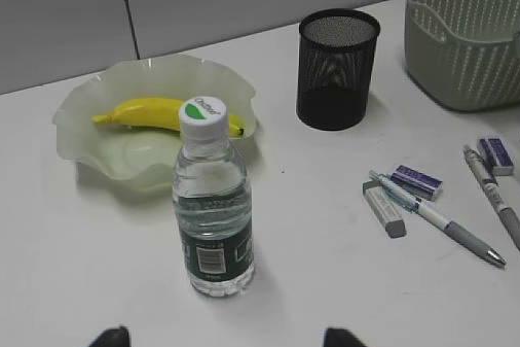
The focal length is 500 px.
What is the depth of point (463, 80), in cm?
52.8
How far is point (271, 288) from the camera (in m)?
0.427
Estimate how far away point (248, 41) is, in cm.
71.7
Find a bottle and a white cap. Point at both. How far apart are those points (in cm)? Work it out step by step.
Bottle: at (211, 189), depth ≈ 33.6 cm
White cap: at (202, 113), depth ≈ 31.3 cm
Gap in the image plane ≈ 4.6 cm
Depth gap = 33.6 - 31.3 = 2.3 cm
Distance = √(gap in the image plane² + depth gap²) = √(4.6² + 2.3²) = 5.1 cm
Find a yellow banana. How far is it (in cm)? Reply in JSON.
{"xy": [141, 112], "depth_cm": 56.6}
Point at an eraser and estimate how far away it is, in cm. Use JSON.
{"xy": [375, 196], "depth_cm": 48.4}
